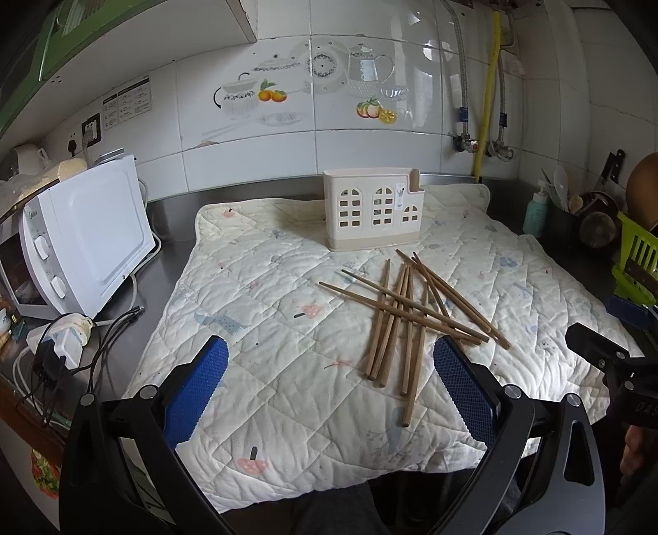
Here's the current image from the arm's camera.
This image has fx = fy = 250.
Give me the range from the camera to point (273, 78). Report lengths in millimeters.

446

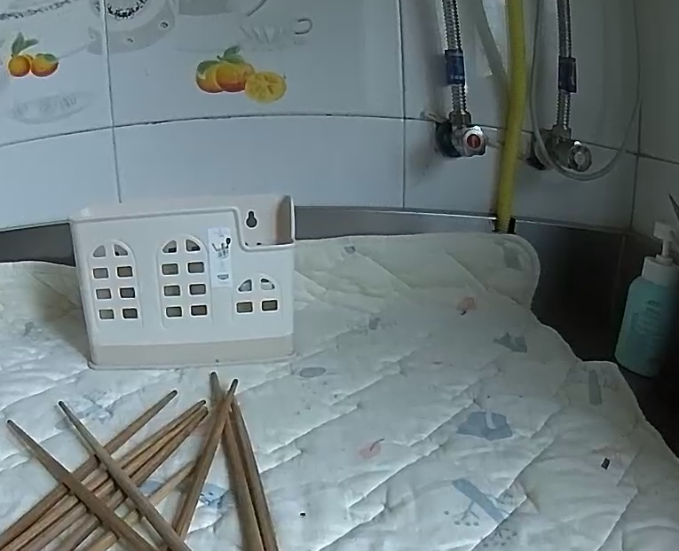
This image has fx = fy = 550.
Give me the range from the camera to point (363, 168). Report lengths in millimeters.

633

